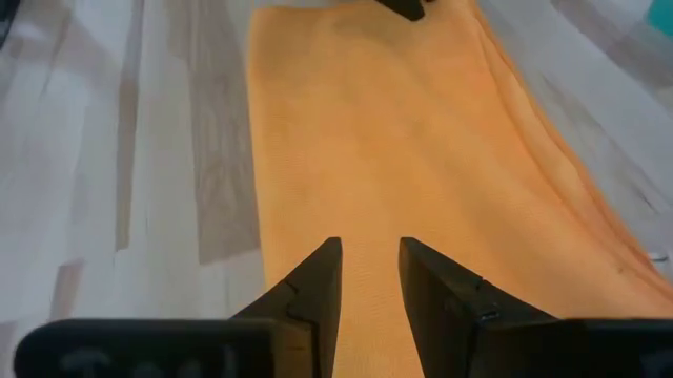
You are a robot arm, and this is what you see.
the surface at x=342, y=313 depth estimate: 17 cm
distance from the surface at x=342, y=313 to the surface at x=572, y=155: 17 cm
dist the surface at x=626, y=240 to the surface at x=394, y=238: 12 cm
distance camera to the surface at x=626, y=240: 18 cm
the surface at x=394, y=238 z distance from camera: 19 cm
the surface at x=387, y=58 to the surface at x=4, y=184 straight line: 30 cm
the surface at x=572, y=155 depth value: 21 cm
